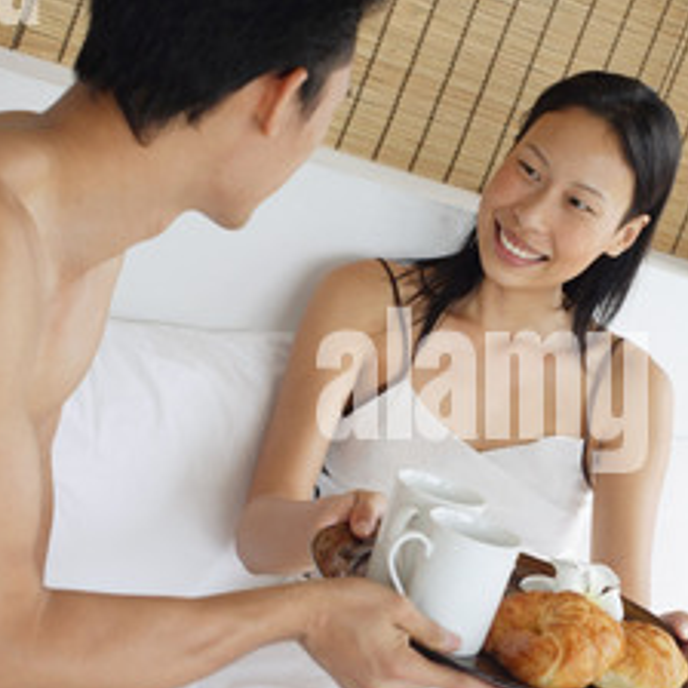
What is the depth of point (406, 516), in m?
1.252
